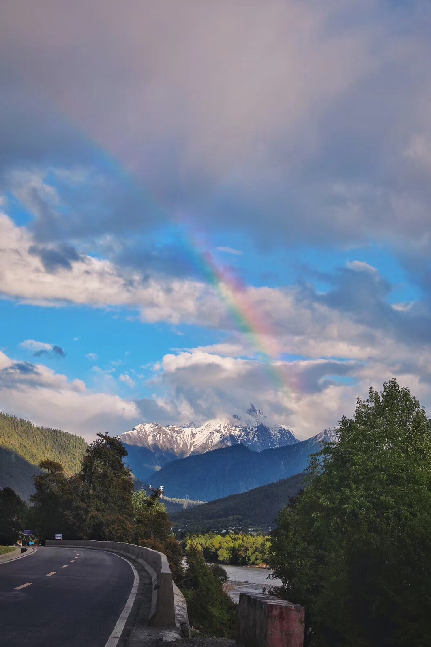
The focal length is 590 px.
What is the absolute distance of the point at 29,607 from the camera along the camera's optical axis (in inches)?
528

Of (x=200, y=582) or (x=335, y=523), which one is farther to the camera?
(x=200, y=582)

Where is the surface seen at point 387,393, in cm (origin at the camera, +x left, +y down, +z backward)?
(-1478, 604, -5034)

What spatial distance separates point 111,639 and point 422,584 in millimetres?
14903

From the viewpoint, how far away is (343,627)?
1076 inches

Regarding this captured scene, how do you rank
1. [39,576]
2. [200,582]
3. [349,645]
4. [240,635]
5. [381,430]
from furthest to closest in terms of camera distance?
1. [200,582]
2. [381,430]
3. [349,645]
4. [39,576]
5. [240,635]

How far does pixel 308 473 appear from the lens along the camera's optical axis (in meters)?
51.1

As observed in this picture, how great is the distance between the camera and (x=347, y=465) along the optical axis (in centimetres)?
4457

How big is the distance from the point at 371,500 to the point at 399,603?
1855 cm

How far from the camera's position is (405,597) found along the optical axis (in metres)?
21.7

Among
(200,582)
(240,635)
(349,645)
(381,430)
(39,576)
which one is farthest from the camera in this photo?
(200,582)

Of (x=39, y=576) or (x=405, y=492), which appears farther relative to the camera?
(x=405, y=492)

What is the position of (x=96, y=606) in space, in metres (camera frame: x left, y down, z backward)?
(2.99, 7.10, -14.66)

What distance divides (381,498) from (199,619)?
100 feet

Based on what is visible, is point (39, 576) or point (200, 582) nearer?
point (39, 576)

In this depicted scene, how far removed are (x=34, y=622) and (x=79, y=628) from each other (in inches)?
37.8

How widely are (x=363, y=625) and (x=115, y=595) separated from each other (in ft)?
46.6

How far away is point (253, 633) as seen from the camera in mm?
8097

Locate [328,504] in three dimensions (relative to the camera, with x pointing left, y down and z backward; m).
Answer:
(-8.05, 12.87, -41.63)

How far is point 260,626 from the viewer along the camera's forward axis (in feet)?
25.4

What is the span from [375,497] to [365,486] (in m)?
1.56

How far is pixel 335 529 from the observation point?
41627 millimetres

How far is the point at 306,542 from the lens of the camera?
53.4m
